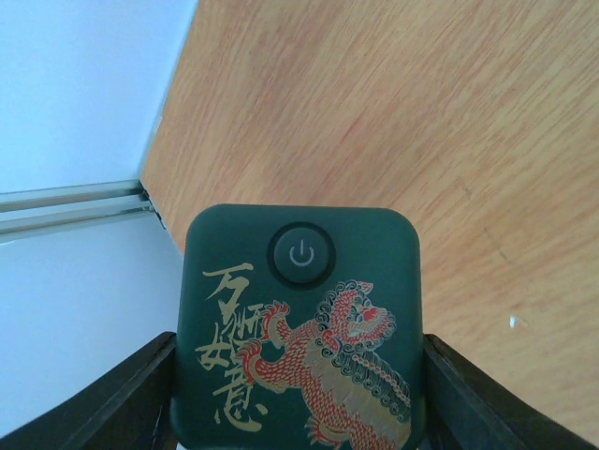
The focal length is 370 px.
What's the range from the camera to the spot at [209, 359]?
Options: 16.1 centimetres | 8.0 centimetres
8.0 centimetres
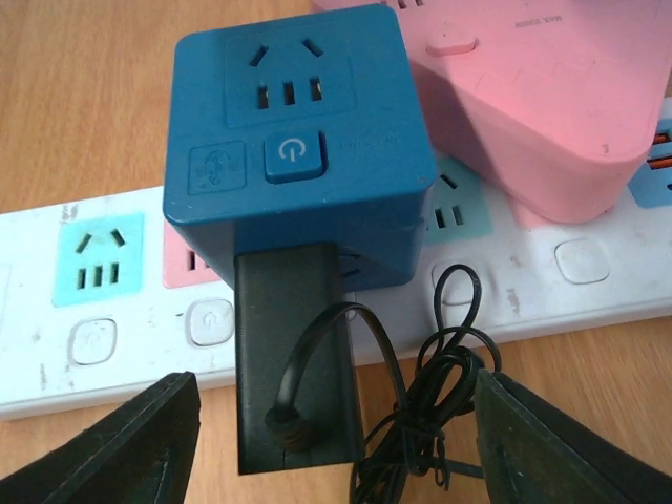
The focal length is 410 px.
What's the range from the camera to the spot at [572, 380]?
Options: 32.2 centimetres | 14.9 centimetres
14.9 centimetres
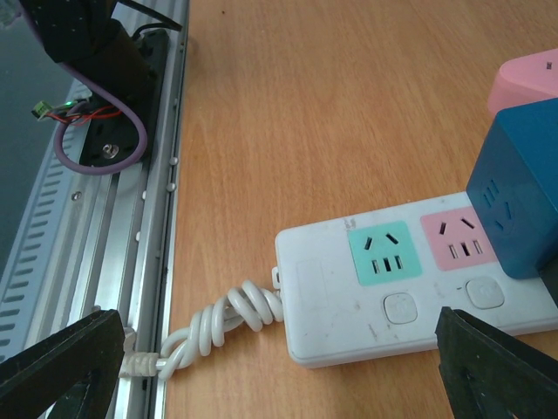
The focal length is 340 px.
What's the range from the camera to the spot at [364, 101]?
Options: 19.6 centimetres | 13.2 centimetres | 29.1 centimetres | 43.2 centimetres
29.1 centimetres
